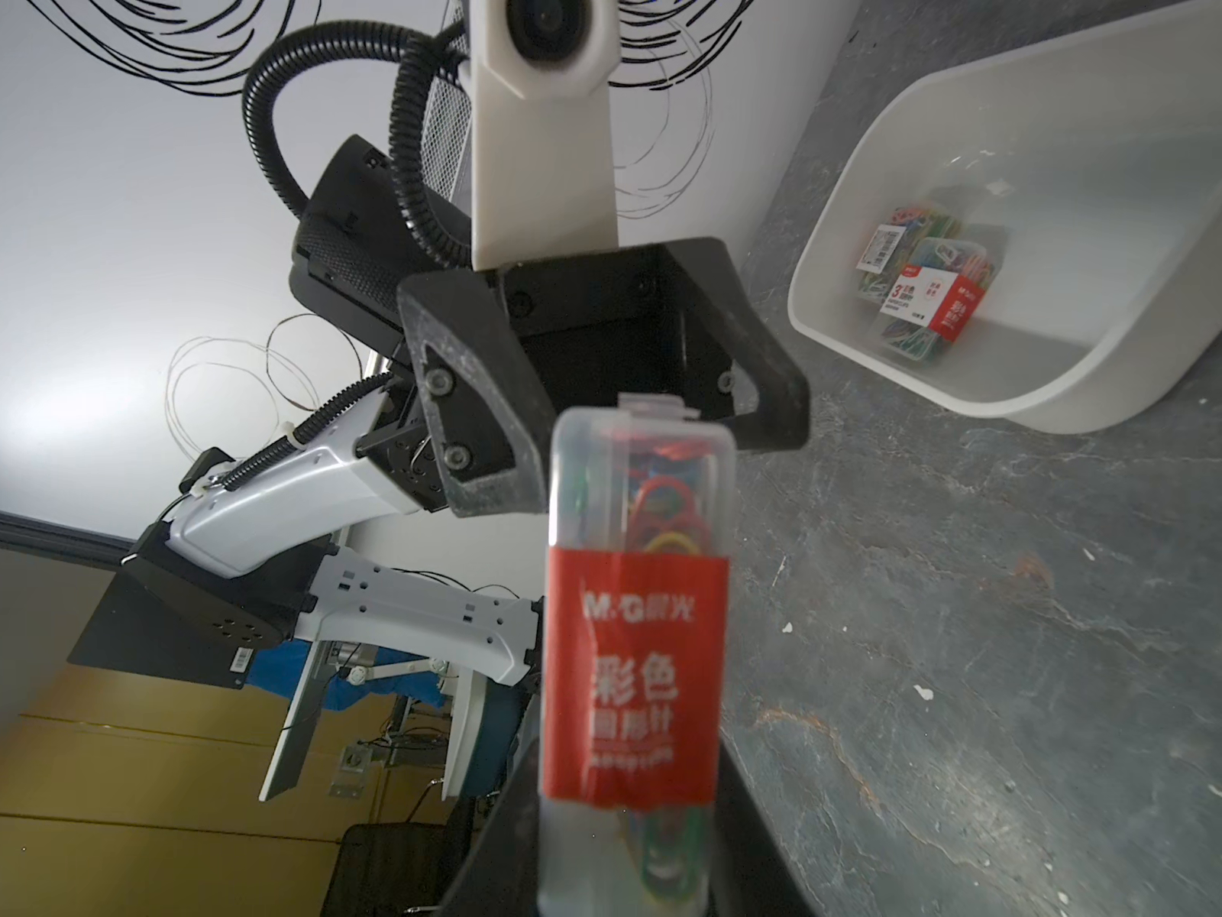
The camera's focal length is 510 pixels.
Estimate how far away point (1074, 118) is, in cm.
27.7
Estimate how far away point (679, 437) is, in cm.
6.5
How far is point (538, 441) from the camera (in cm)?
9.6
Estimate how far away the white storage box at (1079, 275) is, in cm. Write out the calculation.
Actual size ≈ 18.8 cm
Edges: (1016, 51), (1120, 421)
Apparent size = √((1120 − 1016)² + (421 − 51)²) = 384 px
Distance from the camera = focal length × actual size / apparent size = 510 × 18.8 / 384 = 25.0 cm
